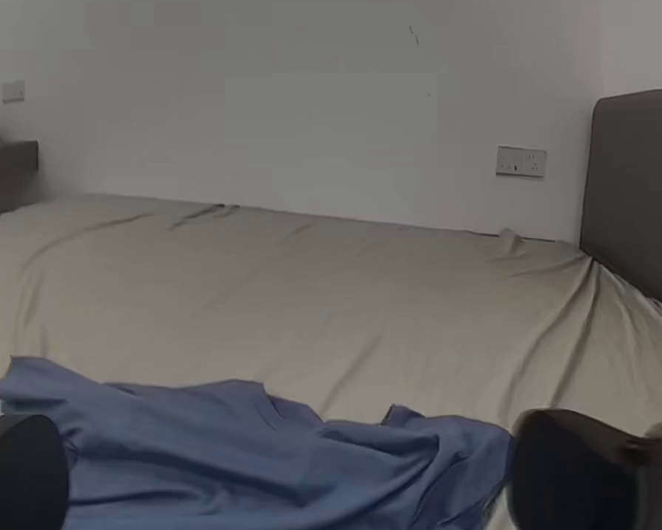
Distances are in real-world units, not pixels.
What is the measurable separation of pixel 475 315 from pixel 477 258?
37.6 cm

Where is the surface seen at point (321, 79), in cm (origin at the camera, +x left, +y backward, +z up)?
(2.7, -130.2, 61.8)

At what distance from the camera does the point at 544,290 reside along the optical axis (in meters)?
0.885

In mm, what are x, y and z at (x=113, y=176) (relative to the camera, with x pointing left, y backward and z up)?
(888, -1530, 349)

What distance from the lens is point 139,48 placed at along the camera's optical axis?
4.401 feet

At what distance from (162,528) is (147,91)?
4.975ft

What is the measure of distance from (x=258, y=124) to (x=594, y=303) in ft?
3.824

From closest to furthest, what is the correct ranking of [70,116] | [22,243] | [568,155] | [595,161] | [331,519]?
[331,519] < [22,243] < [595,161] < [568,155] < [70,116]

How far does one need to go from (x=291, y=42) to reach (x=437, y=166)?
25.58 inches

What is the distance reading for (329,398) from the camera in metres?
0.516

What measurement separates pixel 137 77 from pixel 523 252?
1.503m

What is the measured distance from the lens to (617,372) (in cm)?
56.3

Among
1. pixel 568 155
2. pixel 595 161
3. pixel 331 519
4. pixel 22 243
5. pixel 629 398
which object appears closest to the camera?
pixel 331 519

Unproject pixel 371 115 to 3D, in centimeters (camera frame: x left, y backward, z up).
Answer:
(-14.1, -131.9, 49.1)

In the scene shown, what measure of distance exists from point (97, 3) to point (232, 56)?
691mm

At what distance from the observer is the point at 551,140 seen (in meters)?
1.254

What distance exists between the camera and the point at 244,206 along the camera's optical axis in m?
1.486

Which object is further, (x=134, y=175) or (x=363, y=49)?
(x=134, y=175)

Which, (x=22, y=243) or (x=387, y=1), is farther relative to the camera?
(x=387, y=1)

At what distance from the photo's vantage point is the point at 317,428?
1.456ft

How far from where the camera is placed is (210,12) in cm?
126.7

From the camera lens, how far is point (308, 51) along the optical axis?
1.277 m

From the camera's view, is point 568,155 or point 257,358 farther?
point 568,155
